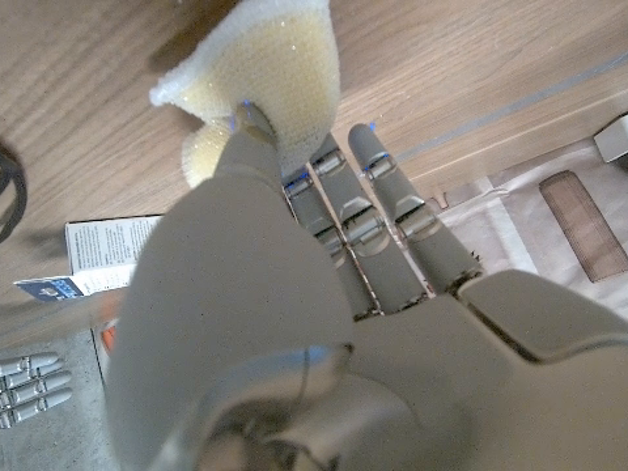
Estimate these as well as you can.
<question>Along the viewing direction, how far away is the surface at (13, 117)?</question>
<answer>13.0cm.</answer>
<question>From this vantage point, how far off is the surface at (11, 169)?</question>
<answer>14.8cm.</answer>
<question>How far from the camera would you say the surface at (472, 60) is?</question>
<answer>18.3cm.</answer>
<question>How far is the surface at (537, 207) from me, looking through this camera?</question>
<answer>45.8cm.</answer>
<question>Give the depth of the surface at (113, 275) relative to the camera.</question>
<answer>25.1cm.</answer>
<question>From the camera, how far is the surface at (127, 52)?</question>
<answer>11.7cm.</answer>
<question>Where along the depth axis is the surface at (49, 68), counting from the camera?</question>
<answer>11.4cm.</answer>
